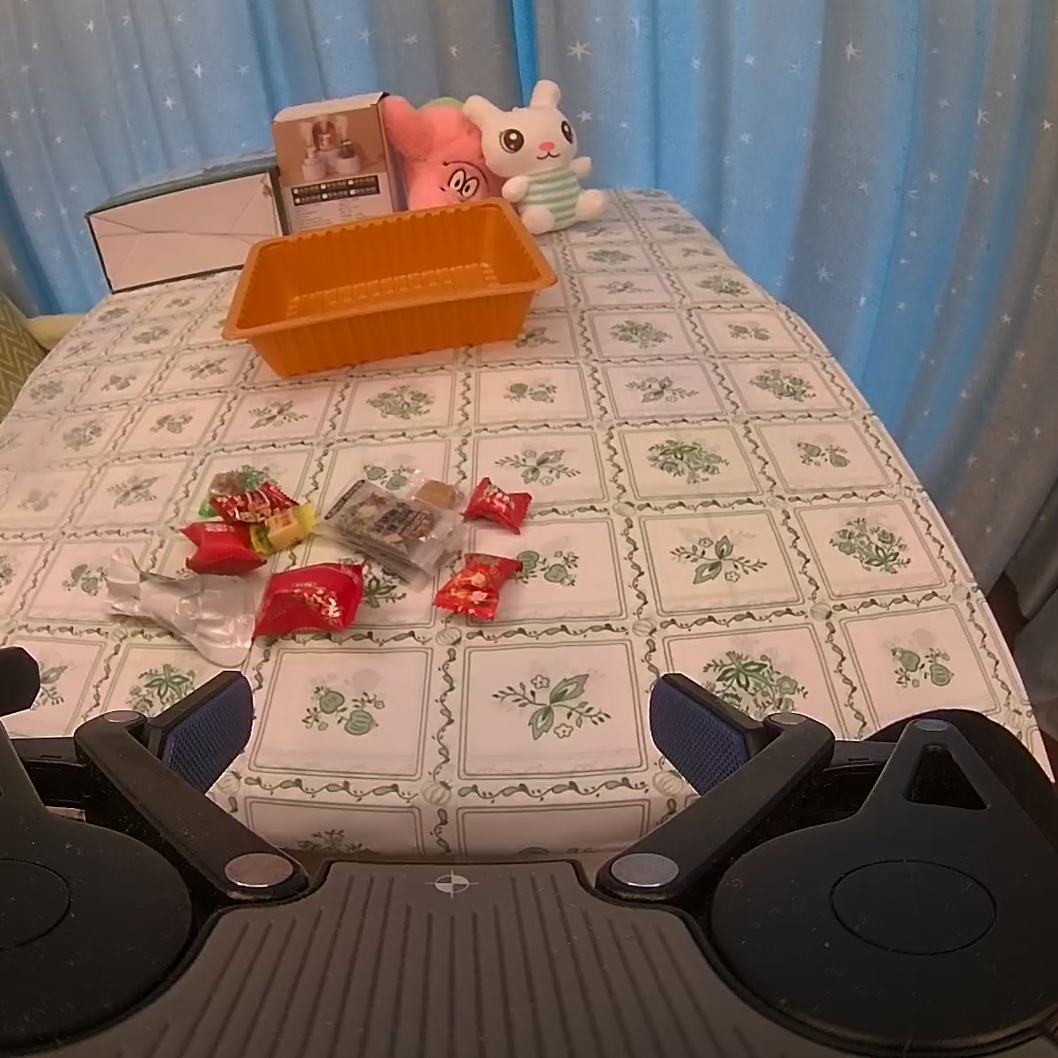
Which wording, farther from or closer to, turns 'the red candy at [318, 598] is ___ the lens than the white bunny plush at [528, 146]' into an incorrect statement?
farther from
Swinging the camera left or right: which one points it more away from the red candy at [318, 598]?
right
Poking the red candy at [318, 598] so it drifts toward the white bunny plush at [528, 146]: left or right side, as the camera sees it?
left
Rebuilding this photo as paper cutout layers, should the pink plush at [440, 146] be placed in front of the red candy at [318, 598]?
no
